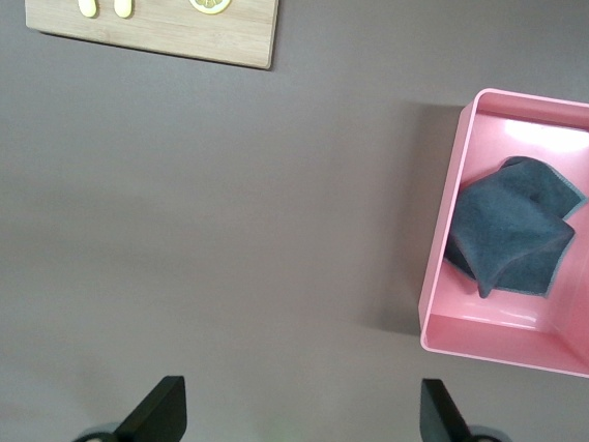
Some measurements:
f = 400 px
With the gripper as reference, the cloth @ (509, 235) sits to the right.
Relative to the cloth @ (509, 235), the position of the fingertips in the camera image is lower.
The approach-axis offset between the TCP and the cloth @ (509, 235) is 372 mm.
